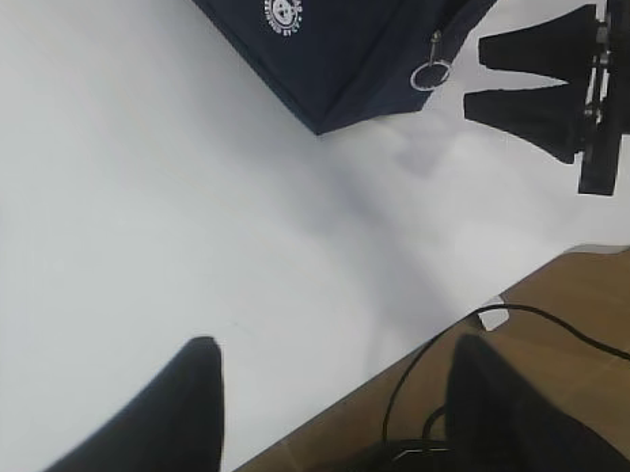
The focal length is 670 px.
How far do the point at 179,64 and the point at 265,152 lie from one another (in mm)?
94

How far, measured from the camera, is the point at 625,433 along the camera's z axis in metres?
1.232

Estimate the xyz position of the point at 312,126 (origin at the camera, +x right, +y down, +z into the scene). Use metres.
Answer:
(-0.001, -0.078, 0.471)

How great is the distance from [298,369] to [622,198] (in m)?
0.305

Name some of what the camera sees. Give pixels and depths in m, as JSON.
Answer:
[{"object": "wooden floor", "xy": [623, 312], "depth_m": 1.333}]

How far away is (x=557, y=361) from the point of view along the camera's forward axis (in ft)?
4.139

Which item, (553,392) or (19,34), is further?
(553,392)

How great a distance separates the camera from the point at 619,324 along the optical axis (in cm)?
132.0

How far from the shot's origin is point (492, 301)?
0.482m

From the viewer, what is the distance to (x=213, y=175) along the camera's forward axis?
0.465m

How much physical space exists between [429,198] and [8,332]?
0.295 meters

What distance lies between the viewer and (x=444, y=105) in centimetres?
53.4

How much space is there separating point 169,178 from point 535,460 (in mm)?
403

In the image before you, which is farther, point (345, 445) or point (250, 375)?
point (345, 445)

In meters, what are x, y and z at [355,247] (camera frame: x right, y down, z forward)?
(0.028, 0.008, 0.468)

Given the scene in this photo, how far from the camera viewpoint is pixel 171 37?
1.645 ft

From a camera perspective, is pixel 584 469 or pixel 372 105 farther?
pixel 372 105

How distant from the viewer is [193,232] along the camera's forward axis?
1.465 ft
